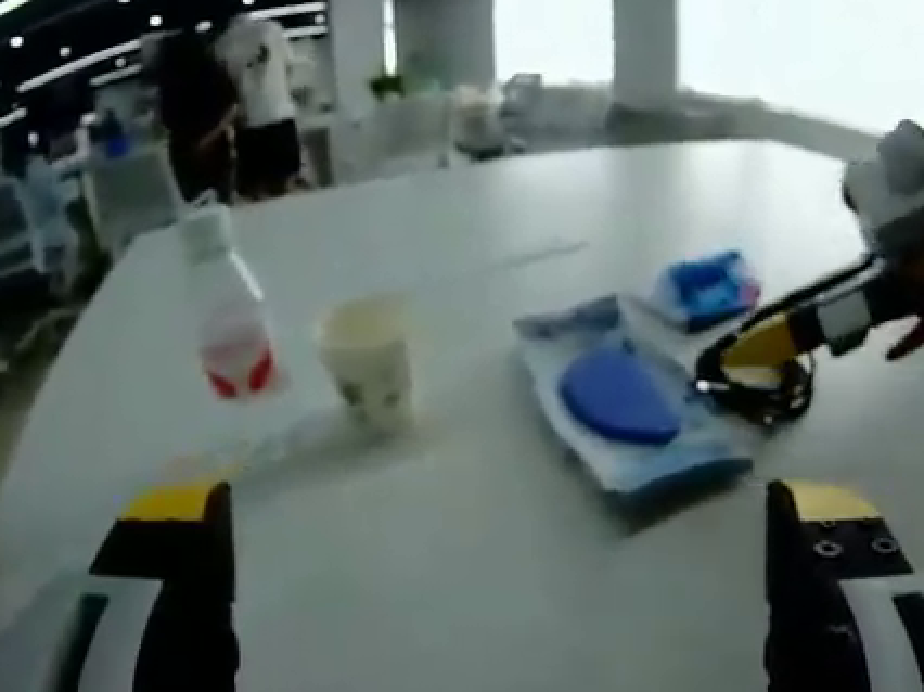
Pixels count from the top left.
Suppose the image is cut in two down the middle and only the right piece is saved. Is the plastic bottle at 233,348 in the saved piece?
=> no
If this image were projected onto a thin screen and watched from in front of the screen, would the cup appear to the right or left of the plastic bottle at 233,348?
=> right
